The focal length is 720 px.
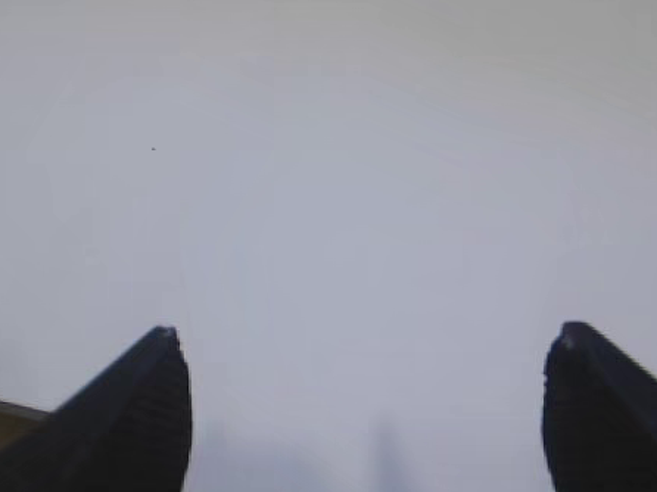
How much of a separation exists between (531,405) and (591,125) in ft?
0.624

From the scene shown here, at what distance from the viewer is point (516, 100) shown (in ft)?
1.473

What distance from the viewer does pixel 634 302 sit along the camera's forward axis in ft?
1.206

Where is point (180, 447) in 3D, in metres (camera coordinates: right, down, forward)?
(-0.022, 0.030, 0.115)

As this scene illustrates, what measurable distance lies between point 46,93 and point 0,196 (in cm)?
8.0

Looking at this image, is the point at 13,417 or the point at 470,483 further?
the point at 13,417

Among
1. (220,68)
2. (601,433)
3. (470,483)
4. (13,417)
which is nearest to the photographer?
(601,433)

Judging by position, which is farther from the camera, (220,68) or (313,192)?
(220,68)

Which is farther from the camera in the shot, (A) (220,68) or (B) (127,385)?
(A) (220,68)

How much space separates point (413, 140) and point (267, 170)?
9.0 cm

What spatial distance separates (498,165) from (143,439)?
1.153 ft

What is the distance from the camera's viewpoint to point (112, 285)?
14.88 inches

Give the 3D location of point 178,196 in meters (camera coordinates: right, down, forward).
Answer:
(-0.083, -0.028, 0.408)

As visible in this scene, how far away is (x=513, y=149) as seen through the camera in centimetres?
42.7

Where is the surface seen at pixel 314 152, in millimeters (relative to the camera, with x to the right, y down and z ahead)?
(-8, -55, 426)

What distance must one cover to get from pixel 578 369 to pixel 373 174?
1.052ft

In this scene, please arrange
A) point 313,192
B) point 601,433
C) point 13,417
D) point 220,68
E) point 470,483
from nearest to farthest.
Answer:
point 601,433 < point 470,483 < point 13,417 < point 313,192 < point 220,68

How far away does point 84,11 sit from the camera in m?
0.497

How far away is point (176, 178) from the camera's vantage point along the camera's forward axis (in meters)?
0.416

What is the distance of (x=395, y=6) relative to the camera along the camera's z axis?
502 millimetres

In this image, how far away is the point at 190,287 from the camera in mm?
376

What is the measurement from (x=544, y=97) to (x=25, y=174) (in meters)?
0.314

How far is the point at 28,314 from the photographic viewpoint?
36.9cm
